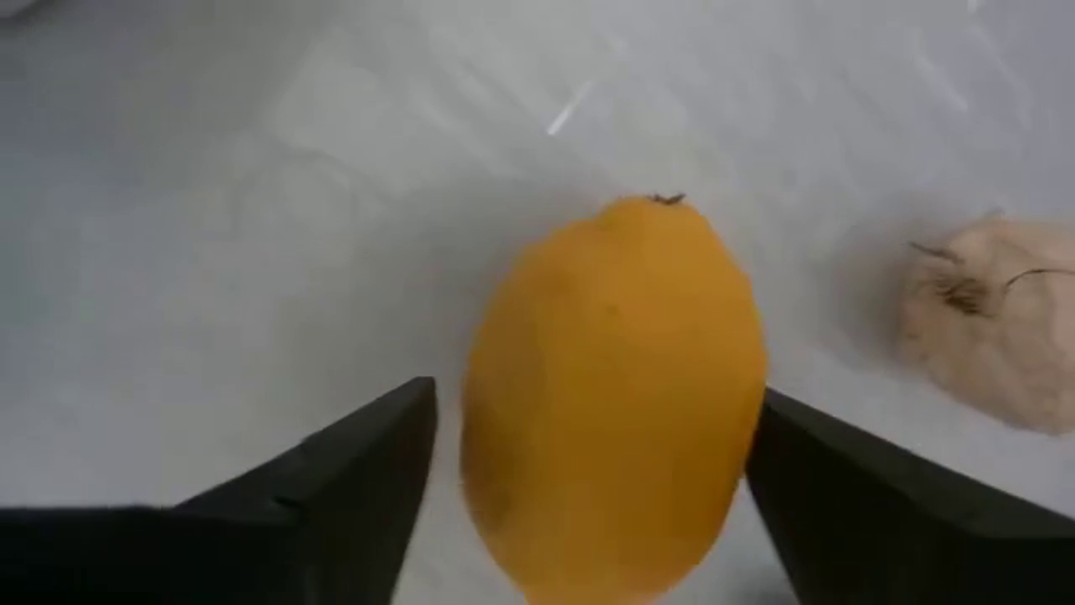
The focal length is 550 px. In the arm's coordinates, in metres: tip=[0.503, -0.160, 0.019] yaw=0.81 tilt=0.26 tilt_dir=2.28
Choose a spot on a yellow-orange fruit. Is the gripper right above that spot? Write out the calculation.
Yellow-orange fruit: at (613, 395)
Going straight down, the gripper lands at: (591, 397)
Gap right in the image ≈ 0.001 m
Gap up in the image ≈ 0.006 m
Image right, in the arm's axes = (cos(yaw), sin(yaw)) = (cos(0.81), sin(0.81)) = (0.689, 0.724)
Image up, in the arm's axes = (-sin(yaw), cos(yaw)) = (-0.724, 0.689)
Move = gap right · image right + gap up · image up = 0.001 · (0.689, 0.724) + 0.006 · (-0.724, 0.689) = (-0.004, 0.005) m
New position = tip + move = (0.503, -0.160) + (-0.004, 0.005) = (0.499, -0.155) m
Distance to move = √((-0.004)² + 0.005²) = 0.006 m
Lined up (within 0.02 m)? 0.006 < 0.02, so yes
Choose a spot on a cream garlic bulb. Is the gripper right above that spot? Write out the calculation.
Cream garlic bulb: at (993, 328)
Going straight down, the gripper lands at: (591, 397)
Gap right in the image ≈ 0.077 m
Gap up in the image ≈ 0.014 m
Image right, in the arm's axes = (cos(yaw), sin(yaw)) = (cos(0.81), sin(0.81)) = (0.689, 0.724)
Image up, in the arm's axes = (-sin(yaw), cos(yaw)) = (-0.724, 0.689)
Move = gap right · image right + gap up · image up = 0.077 · (0.689, 0.724) + 0.014 · (-0.724, 0.689) = (0.043, 0.065) m
New position = tip + move = (0.503, -0.160) + (0.043, 0.065) = (0.546, -0.095) m
Distance to move = √(0.043² + 0.065²) = 0.078 m
Lined up (within 0.02 m)? 0.078 ≥ 0.02, so no
